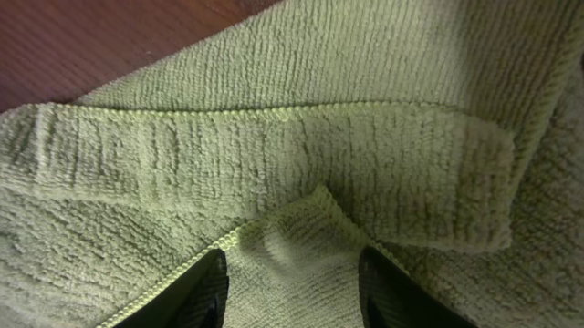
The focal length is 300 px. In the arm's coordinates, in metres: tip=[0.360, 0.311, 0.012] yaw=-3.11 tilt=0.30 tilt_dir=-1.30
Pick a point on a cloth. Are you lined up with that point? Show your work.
Cloth: at (402, 103)
Going straight down, the gripper lands at: (289, 266)
Error right in the image ~ 0.032 m
Error up in the image ~ 0.053 m
Image right, in the arm's axes = (cos(yaw), sin(yaw)) = (cos(-3.11), sin(-3.11)) = (-1.000, -0.032)
Image up, in the arm's axes = (-sin(yaw), cos(yaw)) = (0.032, -1.000)
Move = error right * image right + error up * image up = 0.032 * (-1.000, -0.032) + 0.053 * (0.032, -1.000) = (-0.030, -0.054) m
New position = tip + move = (0.360, 0.311) + (-0.030, -0.054) = (0.330, 0.257) m
Length of the move = sqrt((-0.030)**2 + (-0.054)**2) = 0.062 m
Lined up (within 0.02 m)? 0.062 >= 0.02, so no
